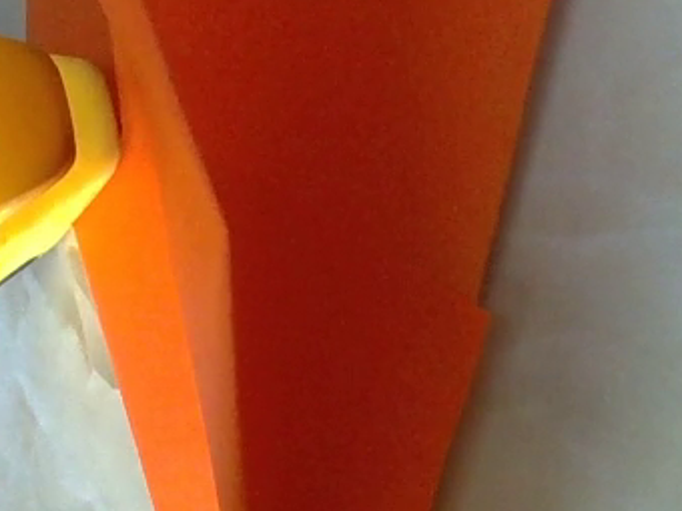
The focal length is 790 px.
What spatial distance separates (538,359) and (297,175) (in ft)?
0.093

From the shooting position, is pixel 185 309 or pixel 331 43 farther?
pixel 185 309

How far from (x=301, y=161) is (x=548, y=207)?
0.080ft

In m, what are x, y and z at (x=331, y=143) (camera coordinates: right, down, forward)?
(-0.001, -0.010, 0.075)

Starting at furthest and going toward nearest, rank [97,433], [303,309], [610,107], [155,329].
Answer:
1. [97,433]
2. [155,329]
3. [303,309]
4. [610,107]

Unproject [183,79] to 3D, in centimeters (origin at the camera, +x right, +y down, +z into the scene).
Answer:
(-1.7, -1.9, 8.3)

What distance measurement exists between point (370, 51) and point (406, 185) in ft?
0.040

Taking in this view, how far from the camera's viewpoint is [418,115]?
69 mm

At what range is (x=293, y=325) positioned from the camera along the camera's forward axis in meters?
0.081

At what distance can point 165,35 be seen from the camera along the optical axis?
0.084 metres

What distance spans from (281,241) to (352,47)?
0.020 meters

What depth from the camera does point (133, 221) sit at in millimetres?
105

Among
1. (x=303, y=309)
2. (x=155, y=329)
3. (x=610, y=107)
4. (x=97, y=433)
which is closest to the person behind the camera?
(x=610, y=107)

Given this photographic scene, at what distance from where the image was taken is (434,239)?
0.231 feet

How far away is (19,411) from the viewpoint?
0.160m

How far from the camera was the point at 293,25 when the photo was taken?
7.5 centimetres

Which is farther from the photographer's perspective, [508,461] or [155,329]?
[155,329]

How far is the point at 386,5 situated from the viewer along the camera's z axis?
0.069 metres

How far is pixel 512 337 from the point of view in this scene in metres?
0.067

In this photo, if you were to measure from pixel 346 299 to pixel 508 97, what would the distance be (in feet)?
0.079

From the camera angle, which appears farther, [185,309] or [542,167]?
[185,309]

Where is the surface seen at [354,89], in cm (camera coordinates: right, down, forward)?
(0.1, -1.5, 7.3)
